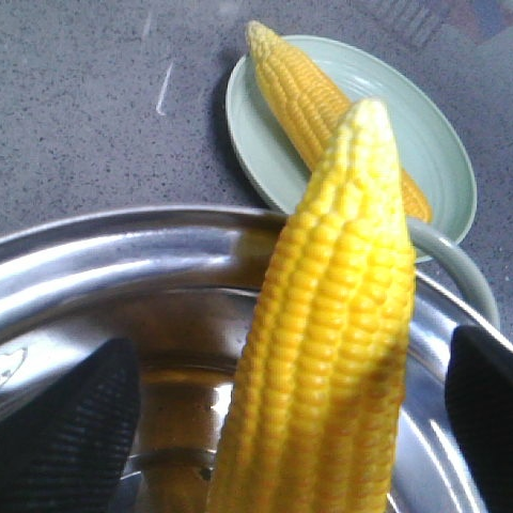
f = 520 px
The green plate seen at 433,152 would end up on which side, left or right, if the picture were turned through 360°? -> right
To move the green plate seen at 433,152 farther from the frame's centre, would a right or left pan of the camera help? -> left
